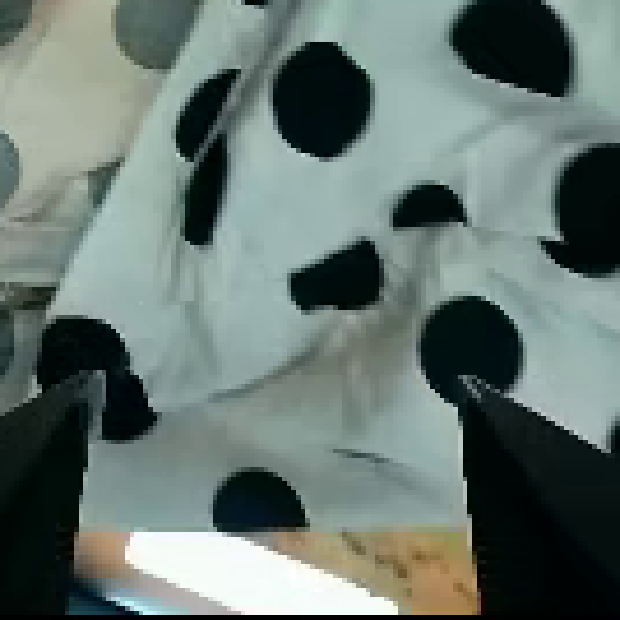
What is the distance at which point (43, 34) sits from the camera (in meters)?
0.265

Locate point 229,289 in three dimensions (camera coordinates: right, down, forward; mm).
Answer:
(-21, -5, 269)

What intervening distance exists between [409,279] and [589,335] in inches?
1.78

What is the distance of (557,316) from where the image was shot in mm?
256

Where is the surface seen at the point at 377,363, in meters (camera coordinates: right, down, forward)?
(0.017, 0.014, 0.276)

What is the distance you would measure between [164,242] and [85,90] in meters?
0.044

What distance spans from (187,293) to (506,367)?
0.271 ft

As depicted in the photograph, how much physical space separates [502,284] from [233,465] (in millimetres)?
95

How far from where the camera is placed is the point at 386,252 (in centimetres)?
26.5

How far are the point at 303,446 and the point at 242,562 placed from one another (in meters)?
0.047

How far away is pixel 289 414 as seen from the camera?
0.292 m

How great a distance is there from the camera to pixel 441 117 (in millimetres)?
243

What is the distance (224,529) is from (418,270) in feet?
0.334

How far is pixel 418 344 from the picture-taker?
268mm

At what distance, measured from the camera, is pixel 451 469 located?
281 millimetres

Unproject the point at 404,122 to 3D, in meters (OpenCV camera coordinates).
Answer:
(0.022, -0.043, 0.244)

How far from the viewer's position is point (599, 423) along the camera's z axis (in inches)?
10.50

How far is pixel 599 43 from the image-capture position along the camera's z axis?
0.213 meters
